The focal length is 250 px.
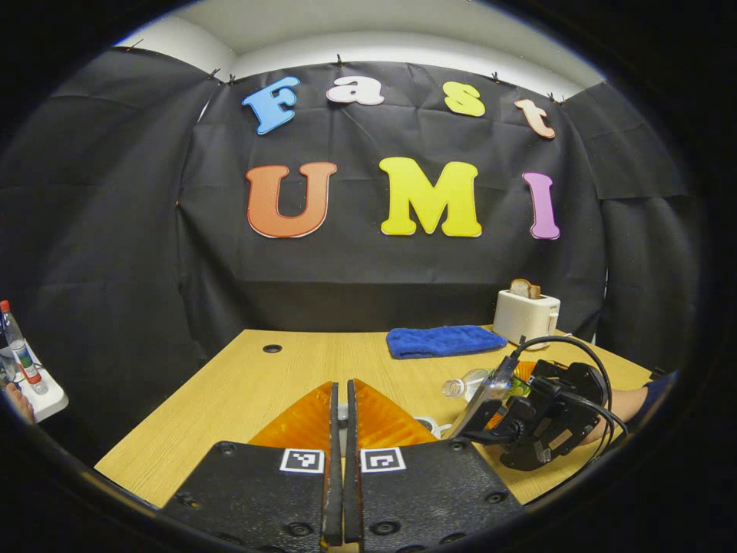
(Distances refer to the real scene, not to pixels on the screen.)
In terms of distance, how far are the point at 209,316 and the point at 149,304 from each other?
23.5cm

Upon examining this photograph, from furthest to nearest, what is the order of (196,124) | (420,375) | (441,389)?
(196,124) → (420,375) → (441,389)

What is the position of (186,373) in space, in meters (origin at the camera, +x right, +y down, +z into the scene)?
(-0.638, 0.399, 0.633)

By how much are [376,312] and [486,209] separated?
53.9 centimetres

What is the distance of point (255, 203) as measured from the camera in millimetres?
719

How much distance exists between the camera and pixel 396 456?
0.06 m

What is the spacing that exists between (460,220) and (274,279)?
0.63m

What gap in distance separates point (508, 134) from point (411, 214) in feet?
2.08

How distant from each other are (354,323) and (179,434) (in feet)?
1.96

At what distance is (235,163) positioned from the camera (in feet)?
2.31

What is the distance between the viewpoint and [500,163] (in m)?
0.74

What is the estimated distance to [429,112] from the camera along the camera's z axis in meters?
0.73

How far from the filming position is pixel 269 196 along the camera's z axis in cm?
72.4

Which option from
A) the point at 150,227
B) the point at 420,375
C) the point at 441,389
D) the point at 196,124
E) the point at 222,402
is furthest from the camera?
the point at 196,124

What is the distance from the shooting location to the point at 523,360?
498mm

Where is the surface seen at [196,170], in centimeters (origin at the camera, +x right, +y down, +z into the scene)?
(-60.9, -45.2, 65.5)

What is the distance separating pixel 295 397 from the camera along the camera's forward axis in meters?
0.38

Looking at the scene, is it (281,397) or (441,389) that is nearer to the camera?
(281,397)

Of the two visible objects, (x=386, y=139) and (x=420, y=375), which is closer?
(x=420, y=375)

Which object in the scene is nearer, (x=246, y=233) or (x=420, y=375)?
(x=420, y=375)

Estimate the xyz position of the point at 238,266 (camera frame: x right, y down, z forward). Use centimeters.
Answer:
(-41.8, -3.8, 71.1)

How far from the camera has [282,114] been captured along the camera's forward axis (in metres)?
0.71

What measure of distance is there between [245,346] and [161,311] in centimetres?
34.4
